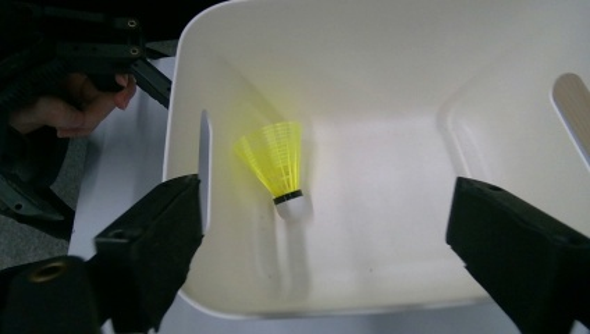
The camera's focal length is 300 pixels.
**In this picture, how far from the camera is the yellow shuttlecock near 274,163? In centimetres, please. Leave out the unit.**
25.6

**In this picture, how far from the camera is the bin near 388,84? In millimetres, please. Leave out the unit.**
276

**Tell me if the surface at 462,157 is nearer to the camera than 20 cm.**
no

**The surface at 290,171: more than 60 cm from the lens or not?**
no

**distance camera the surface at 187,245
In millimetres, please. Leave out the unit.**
80

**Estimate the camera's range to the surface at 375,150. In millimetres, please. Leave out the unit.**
302

